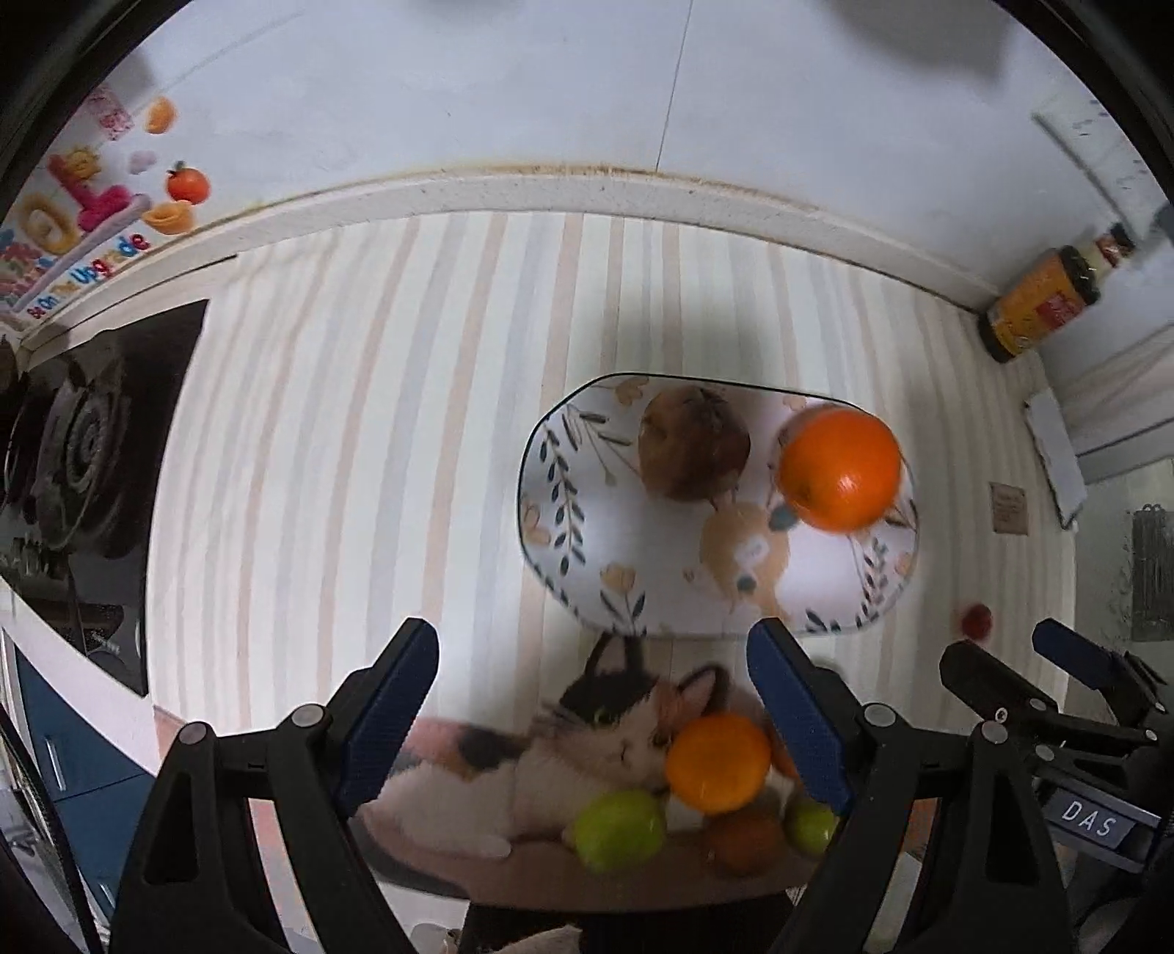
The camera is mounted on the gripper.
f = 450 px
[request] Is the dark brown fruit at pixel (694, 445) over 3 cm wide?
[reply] yes
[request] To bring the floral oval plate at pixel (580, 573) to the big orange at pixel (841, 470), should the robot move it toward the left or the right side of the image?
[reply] right
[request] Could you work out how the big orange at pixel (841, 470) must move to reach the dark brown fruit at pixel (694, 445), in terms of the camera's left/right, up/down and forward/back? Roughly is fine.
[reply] left by 8 cm, up by 1 cm, forward by 1 cm
